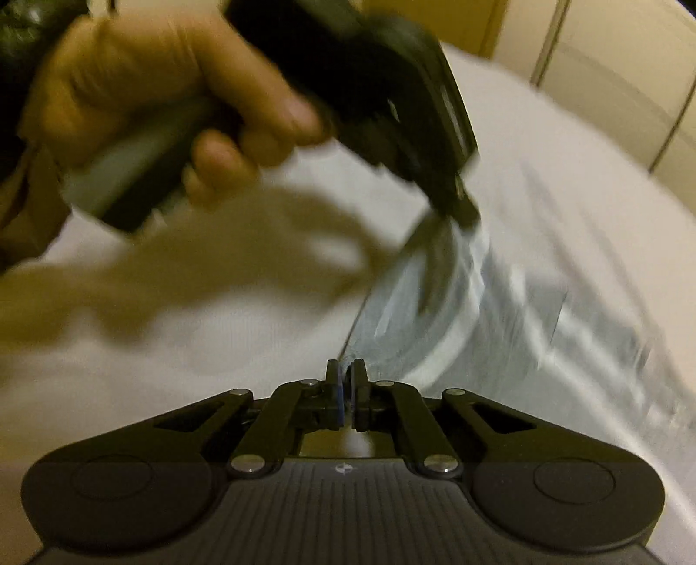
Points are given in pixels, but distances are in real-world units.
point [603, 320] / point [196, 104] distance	13.7 inches
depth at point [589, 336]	8.9 inches
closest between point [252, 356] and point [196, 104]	Point [196, 104]
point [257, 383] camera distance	7.1 inches
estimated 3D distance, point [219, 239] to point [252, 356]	3.8 inches
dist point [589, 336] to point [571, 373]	1.9 inches
